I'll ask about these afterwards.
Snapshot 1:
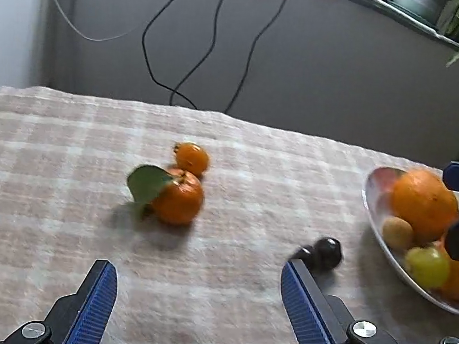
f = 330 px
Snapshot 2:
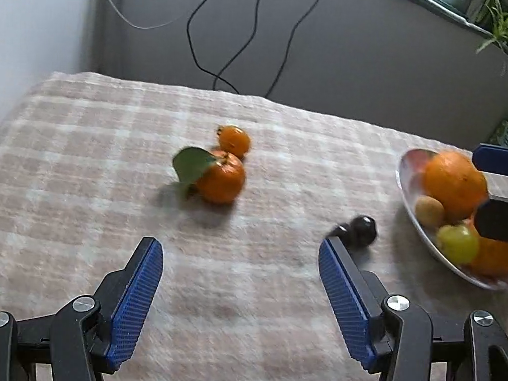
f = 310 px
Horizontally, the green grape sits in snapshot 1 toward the right.
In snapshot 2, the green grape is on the right.
